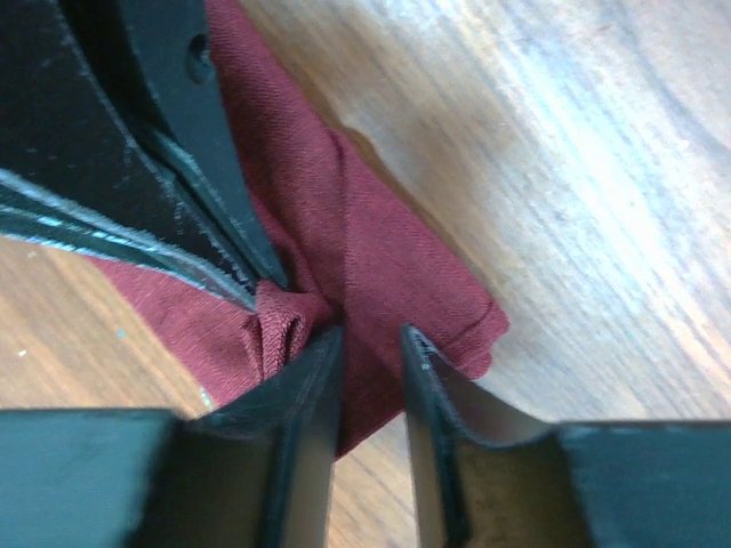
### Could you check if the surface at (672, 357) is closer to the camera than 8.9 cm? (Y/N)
N

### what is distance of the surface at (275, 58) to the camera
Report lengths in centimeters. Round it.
14 cm

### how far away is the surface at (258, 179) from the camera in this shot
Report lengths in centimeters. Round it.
15 cm

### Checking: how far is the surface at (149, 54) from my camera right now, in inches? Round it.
3 in

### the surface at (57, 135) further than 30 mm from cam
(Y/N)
Y

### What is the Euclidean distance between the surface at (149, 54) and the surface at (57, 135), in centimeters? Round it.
2 cm

